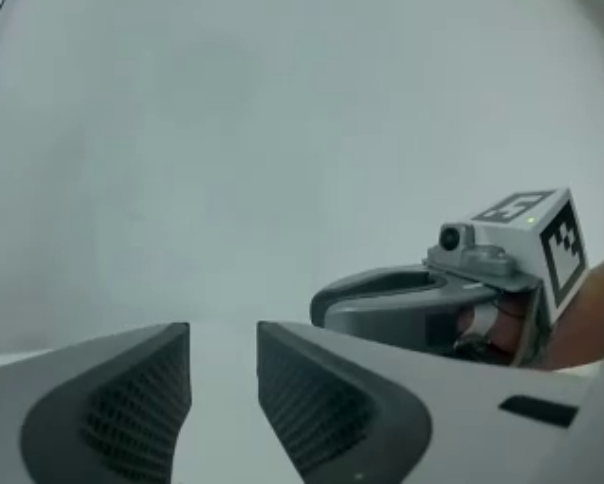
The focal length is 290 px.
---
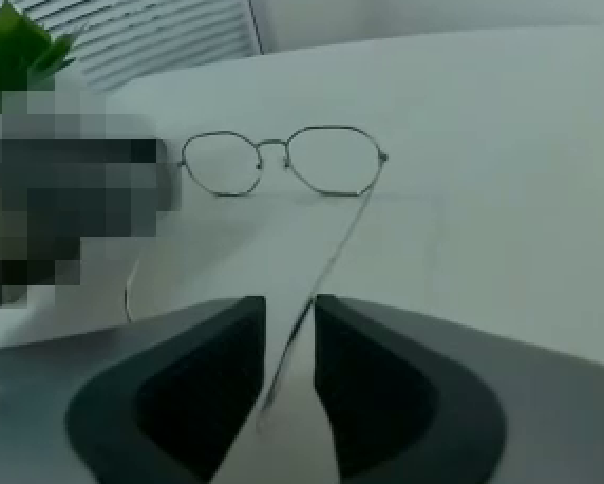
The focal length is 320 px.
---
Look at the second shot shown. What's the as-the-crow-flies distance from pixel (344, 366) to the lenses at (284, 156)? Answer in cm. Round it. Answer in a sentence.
In the real scene, pixel (344, 366) and the lenses at (284, 156) are separated by 19 centimetres, point to point.

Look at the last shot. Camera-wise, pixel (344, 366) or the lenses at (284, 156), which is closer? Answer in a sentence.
When pixel (344, 366) and the lenses at (284, 156) are compared by distance to the camera, the closer is pixel (344, 366).

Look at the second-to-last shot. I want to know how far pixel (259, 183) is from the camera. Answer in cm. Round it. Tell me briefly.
The camera is separated from pixel (259, 183) by 71 centimetres.

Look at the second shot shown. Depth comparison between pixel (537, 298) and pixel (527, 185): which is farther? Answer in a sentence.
Of pixel (537, 298) and pixel (527, 185), the more remote from the camera is pixel (527, 185).

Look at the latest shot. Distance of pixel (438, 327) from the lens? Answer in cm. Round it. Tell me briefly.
Pixel (438, 327) is at a depth of 9 centimetres.

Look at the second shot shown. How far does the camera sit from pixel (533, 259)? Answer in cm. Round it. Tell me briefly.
The z-distance from the camera to pixel (533, 259) is 16 centimetres.

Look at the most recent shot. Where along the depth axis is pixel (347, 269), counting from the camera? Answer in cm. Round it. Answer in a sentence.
From the look of it, pixel (347, 269) is 18 centimetres from the camera.

